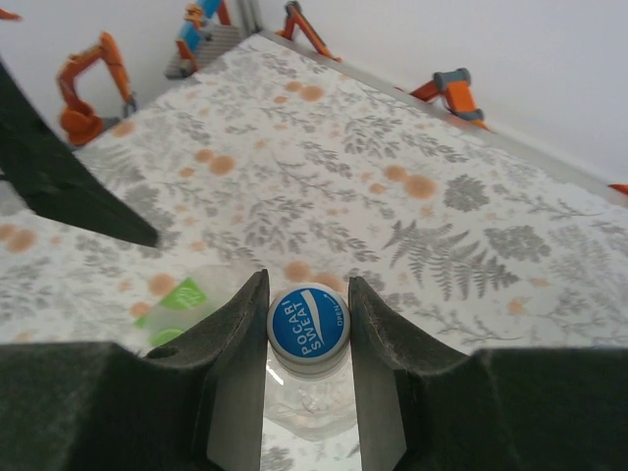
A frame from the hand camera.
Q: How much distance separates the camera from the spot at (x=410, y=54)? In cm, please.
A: It's 60.9cm away.
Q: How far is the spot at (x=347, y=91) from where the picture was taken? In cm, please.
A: 64.9cm.
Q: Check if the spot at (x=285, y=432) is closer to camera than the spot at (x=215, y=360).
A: No
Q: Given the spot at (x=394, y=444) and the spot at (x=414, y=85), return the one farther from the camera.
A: That would be the spot at (x=414, y=85).
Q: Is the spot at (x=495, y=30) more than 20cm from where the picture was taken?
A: Yes
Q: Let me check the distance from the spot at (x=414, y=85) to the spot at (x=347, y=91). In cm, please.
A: Estimated: 11.2cm.
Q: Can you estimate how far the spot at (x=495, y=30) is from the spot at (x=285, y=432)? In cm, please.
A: Just about 53.7cm.
